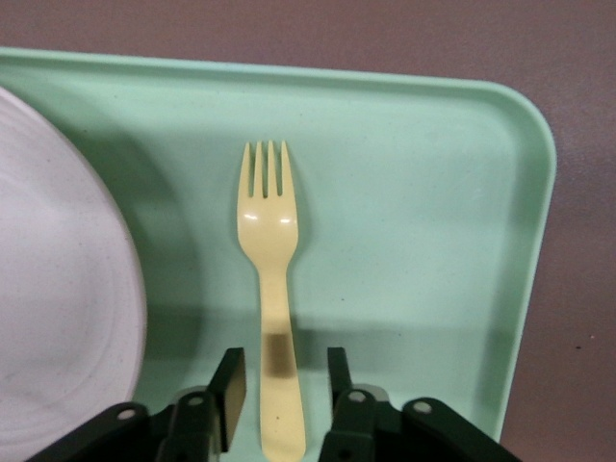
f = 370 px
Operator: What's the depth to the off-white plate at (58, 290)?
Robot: 18.1 centimeters
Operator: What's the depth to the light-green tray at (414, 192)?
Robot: 16.5 centimeters
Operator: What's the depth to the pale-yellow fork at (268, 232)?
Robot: 16.1 centimeters
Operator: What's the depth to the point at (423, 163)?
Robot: 16.3 centimeters
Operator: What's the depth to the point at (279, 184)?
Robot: 16.5 centimeters
